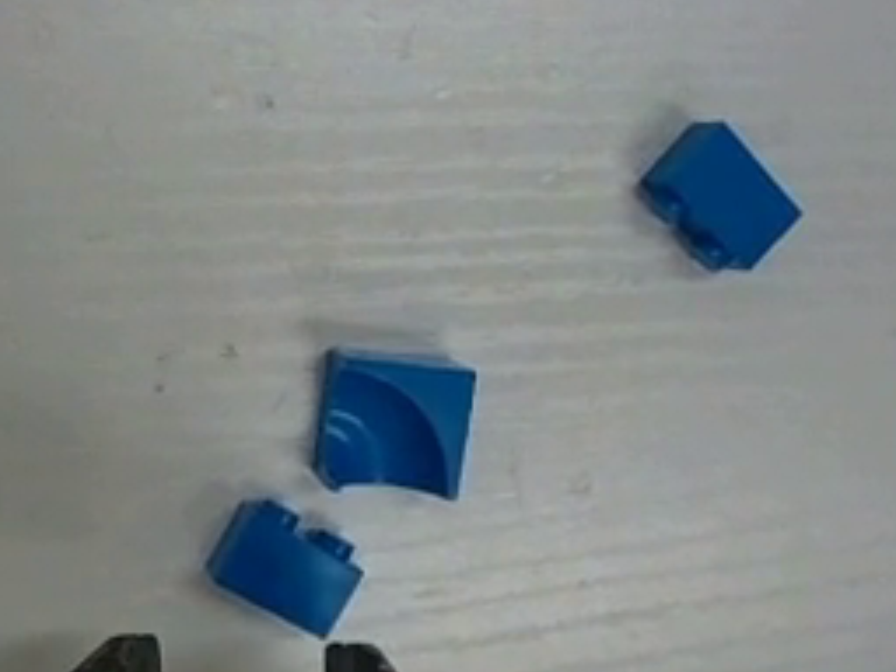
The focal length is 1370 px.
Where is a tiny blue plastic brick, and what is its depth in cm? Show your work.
Position in the image: (712, 194)
Opposite edges: (669, 149), (768, 248)
Size in pixels = √((768 − 669)² + (248 − 149)²) = 140 px
Physical size ≈ 1.7 cm
Depth = focal length × physical size ÷ size in pixels = 1370 × 1.7 ÷ 140 = 16.6 cm
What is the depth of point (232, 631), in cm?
16.9
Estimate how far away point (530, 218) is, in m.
0.164
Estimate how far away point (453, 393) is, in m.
0.160
